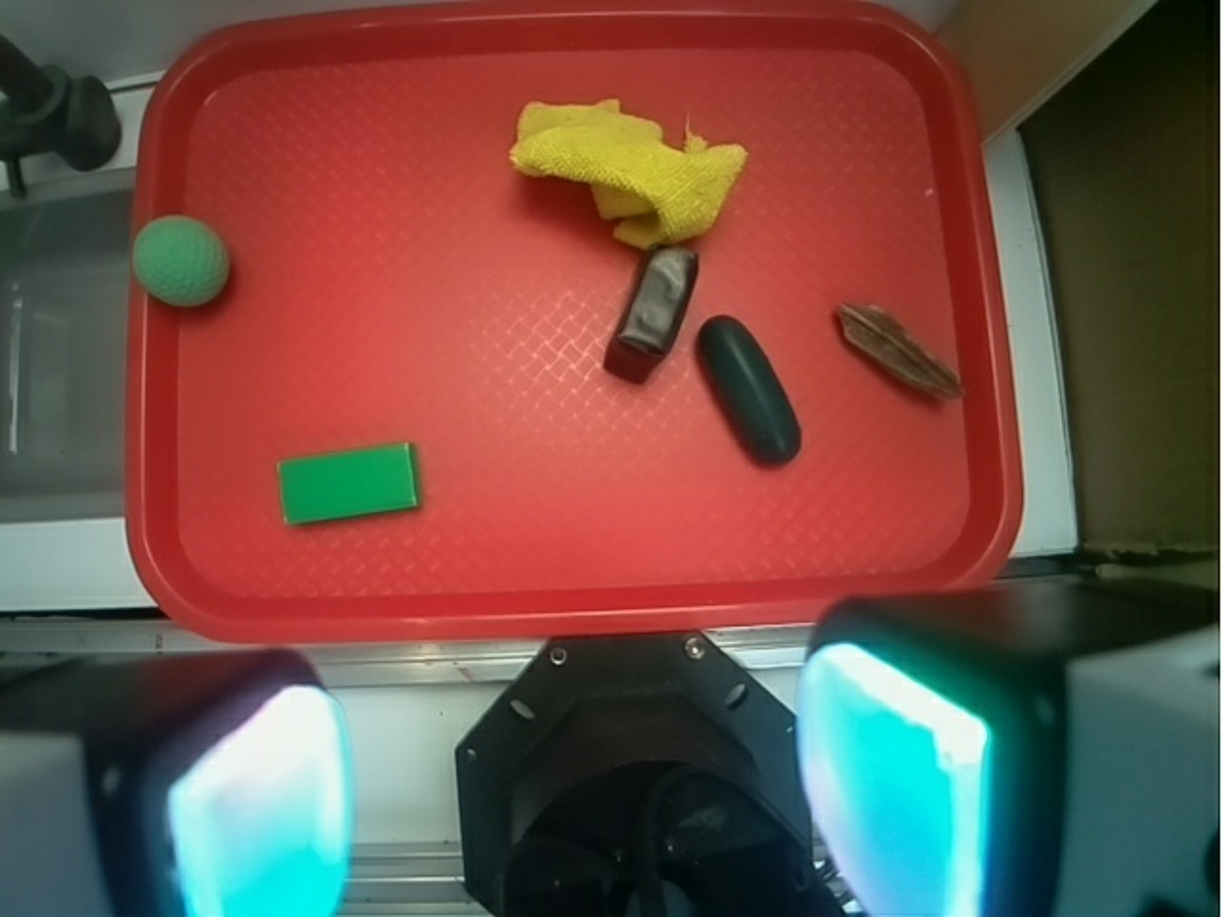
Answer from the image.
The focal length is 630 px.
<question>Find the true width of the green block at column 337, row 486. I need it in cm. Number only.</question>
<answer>3.1</answer>
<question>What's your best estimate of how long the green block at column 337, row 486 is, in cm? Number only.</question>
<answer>6.7</answer>
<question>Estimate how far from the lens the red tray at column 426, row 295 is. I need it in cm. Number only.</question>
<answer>31.3</answer>
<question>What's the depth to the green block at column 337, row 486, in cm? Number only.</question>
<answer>29.6</answer>
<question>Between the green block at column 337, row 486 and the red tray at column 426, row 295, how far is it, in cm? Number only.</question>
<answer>10.4</answer>
